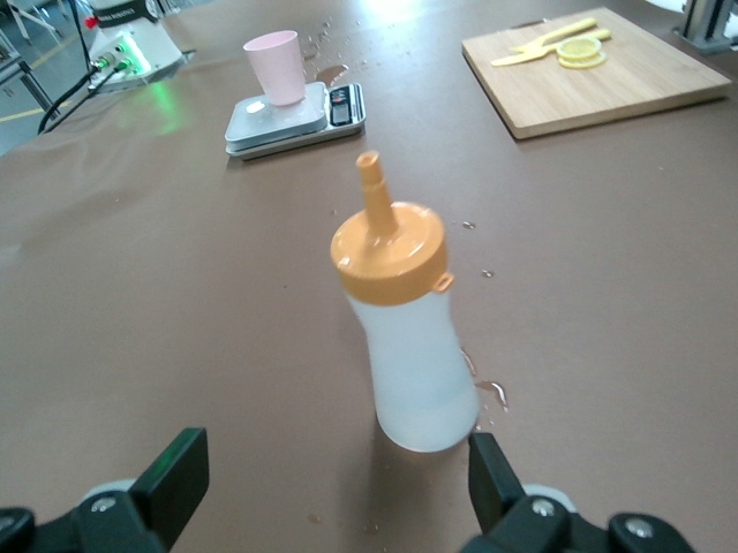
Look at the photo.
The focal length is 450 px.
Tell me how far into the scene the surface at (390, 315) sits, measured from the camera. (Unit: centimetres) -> 20.6
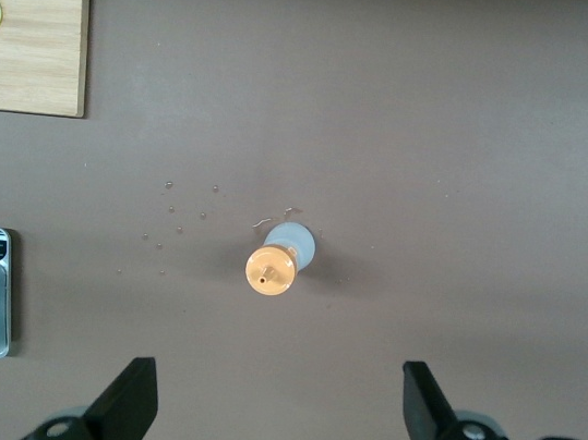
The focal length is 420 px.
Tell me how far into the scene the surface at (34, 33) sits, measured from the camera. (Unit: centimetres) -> 60.7
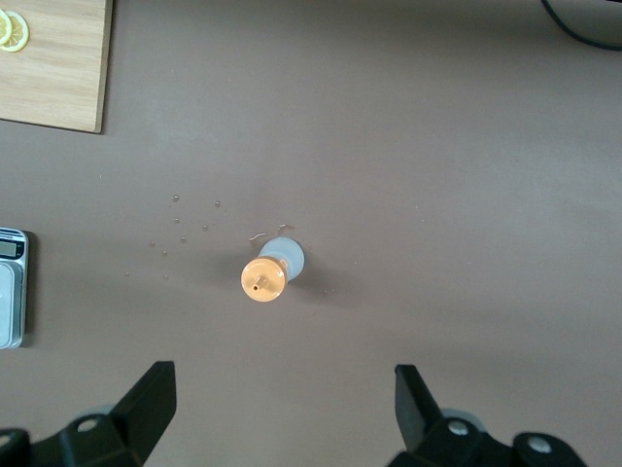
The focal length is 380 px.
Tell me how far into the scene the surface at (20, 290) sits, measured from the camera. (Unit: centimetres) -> 61.8
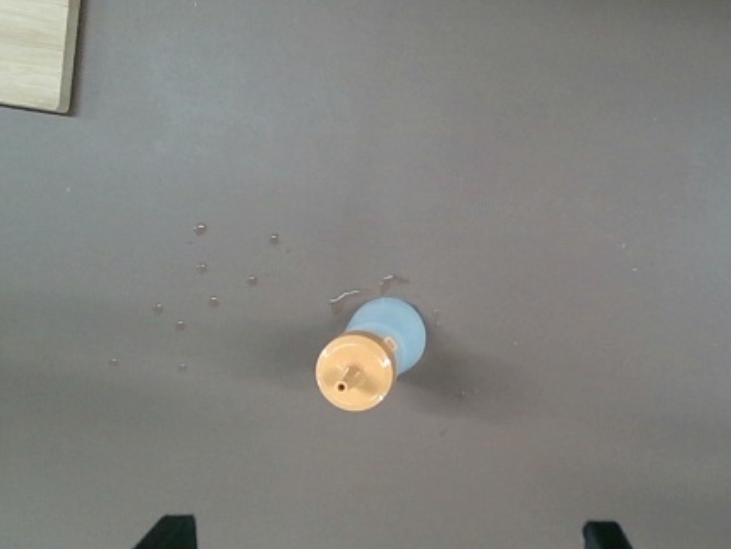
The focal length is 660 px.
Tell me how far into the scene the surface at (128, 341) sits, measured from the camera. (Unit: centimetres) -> 65.3
